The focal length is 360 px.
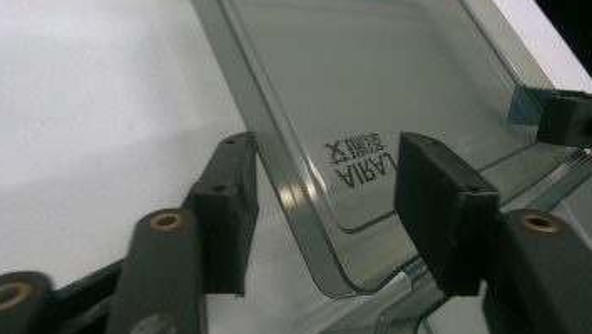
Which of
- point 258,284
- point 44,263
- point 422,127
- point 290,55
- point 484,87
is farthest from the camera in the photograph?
point 484,87

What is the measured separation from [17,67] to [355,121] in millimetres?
118

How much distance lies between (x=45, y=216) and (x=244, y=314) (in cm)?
5.5

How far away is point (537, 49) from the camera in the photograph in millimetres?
341

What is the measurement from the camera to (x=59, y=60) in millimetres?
102

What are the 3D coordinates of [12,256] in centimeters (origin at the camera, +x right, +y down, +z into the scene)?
(-6.2, 2.0, 7.8)

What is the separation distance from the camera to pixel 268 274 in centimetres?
10.7

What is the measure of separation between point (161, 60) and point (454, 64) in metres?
0.188

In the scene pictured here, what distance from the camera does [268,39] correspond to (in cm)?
15.0

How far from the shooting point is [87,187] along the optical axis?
0.092 meters

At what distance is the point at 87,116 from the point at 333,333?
0.093m

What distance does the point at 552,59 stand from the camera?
35.0cm

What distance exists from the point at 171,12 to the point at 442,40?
0.183 meters

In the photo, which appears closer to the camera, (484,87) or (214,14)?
(214,14)

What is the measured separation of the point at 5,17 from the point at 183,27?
5.1cm

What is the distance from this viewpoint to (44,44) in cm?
10.2

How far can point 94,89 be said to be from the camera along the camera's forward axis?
0.340ft

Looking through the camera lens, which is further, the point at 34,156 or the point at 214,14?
the point at 214,14

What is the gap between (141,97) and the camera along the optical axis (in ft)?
0.362

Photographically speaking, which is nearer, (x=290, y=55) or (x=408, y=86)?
(x=290, y=55)

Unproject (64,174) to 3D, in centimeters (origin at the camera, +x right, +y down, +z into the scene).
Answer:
(-5.8, 0.2, 9.0)

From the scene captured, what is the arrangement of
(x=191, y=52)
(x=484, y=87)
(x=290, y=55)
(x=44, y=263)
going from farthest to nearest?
(x=484, y=87), (x=290, y=55), (x=191, y=52), (x=44, y=263)

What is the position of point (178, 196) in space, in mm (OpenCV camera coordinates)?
(-34, 8, 103)
